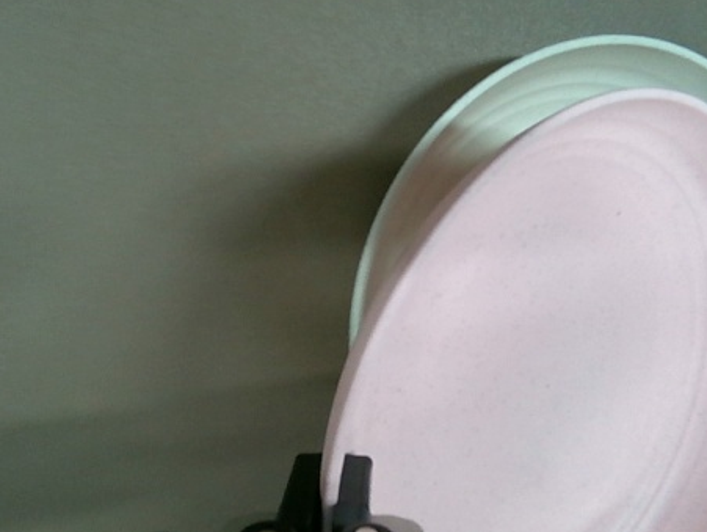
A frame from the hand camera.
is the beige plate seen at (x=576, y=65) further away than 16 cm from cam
Yes
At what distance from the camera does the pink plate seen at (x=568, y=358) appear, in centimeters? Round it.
Approx. 19 cm
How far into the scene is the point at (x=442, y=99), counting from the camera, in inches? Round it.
Approx. 9 in
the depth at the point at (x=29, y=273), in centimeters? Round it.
Approx. 19 cm
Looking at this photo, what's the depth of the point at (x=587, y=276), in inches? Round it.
Approx. 7 in
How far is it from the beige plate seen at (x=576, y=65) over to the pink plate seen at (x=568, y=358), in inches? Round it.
Approx. 4 in
